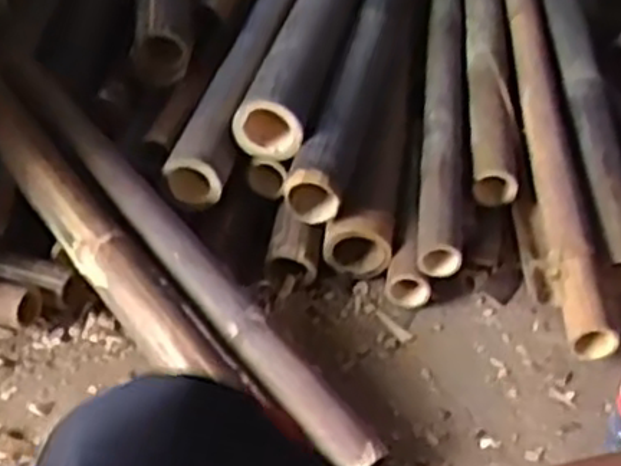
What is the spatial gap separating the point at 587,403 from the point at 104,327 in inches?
20.06

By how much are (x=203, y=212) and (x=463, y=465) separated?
40.3 cm

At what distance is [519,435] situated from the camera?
34.96 inches

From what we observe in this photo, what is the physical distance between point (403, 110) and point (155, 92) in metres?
0.362

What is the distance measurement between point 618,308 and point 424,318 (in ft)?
0.715

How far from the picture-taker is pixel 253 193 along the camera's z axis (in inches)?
42.12

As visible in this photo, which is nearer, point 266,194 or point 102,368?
point 102,368

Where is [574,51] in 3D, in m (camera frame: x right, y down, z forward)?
(0.346, -0.239, 1.198)

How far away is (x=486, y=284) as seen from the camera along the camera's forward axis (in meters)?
1.016

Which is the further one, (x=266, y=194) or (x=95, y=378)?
(x=266, y=194)

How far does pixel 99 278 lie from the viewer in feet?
3.000

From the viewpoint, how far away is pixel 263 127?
3.353 ft

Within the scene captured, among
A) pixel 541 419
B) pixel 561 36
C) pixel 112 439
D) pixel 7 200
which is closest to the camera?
pixel 112 439

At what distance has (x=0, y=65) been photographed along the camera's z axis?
102.6cm

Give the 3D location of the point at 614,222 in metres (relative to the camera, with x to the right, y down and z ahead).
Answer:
(0.333, -0.012, 0.993)

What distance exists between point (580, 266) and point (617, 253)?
7.6cm

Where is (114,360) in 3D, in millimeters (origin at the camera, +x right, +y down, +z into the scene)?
(-205, 134, 980)

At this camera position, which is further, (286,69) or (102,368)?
(286,69)

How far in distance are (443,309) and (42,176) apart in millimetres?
444

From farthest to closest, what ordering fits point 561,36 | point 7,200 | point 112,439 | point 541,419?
point 561,36
point 7,200
point 541,419
point 112,439

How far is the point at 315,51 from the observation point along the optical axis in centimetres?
117.1

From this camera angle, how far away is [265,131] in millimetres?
1027

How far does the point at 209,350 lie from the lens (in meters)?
0.877
